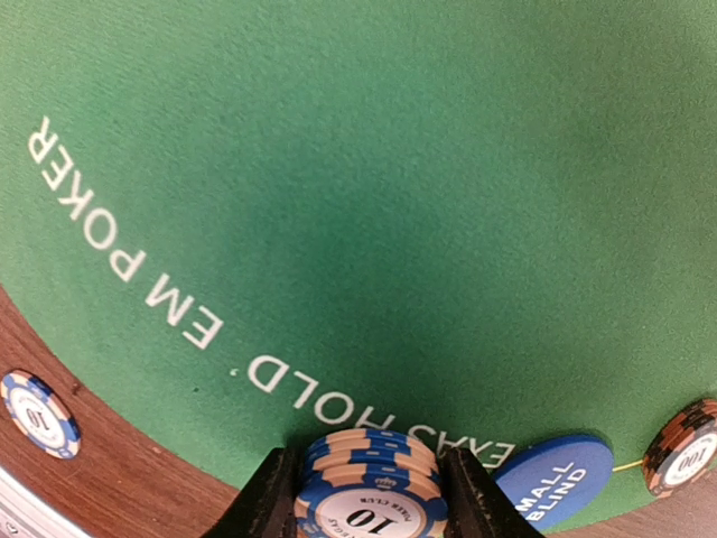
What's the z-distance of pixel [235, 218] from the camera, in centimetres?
7 centimetres
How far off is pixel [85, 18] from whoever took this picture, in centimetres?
6 centimetres
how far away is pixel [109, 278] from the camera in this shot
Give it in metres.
0.08 metres
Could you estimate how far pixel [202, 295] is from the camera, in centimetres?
8 centimetres
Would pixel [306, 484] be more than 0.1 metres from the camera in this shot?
No
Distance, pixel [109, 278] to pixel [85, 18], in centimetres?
6 centimetres
